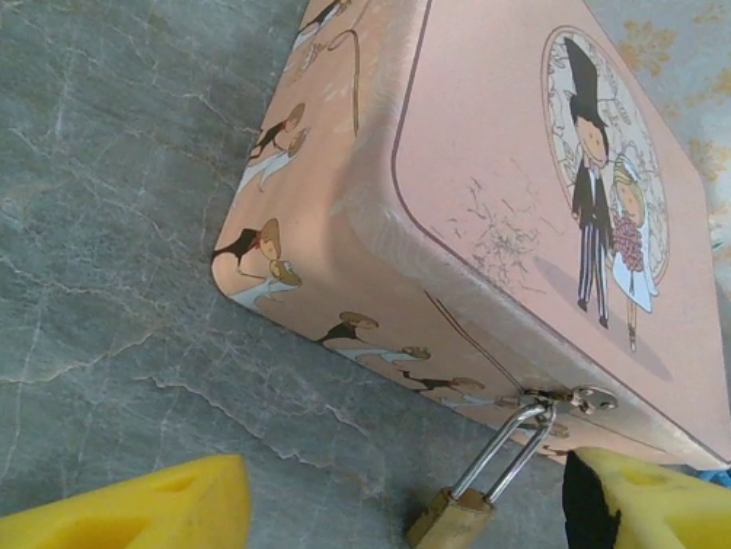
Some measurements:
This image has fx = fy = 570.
(1) Tell me how far it is between the point at (x=453, y=503) and the point at (x=72, y=210).
[A] 4.0 centimetres [B] 8.1 centimetres [C] 32.6 centimetres [D] 16.3 centimetres
Solution: D
(2) Tell me how far it is between the point at (x=41, y=13) and the point at (x=277, y=66).
[A] 2.4 centimetres [B] 16.1 centimetres [C] 4.6 centimetres [D] 8.6 centimetres
Solution: D
(3) Tell me how far it is between the point at (x=270, y=93) and the point at (x=591, y=270).
[A] 14.0 centimetres [B] 26.5 centimetres [C] 50.1 centimetres [D] 94.8 centimetres
Solution: A
(4) Out of the point at (x=591, y=270) and the point at (x=277, y=66), which one is the farther away?
[A] the point at (x=591, y=270) [B] the point at (x=277, y=66)
Solution: B
(5) Check whether the distance from the camera to the point at (x=41, y=13) is below 10 centimetres.
[A] Yes [B] No
Solution: B
(6) If I'm looking through this camera, how far away is the point at (x=453, y=503)?
[A] 21.3 centimetres [B] 10.0 centimetres
Solution: A
(7) Out of the point at (x=418, y=28) and the point at (x=270, y=93), which is closer in?
[A] the point at (x=418, y=28) [B] the point at (x=270, y=93)
Solution: A
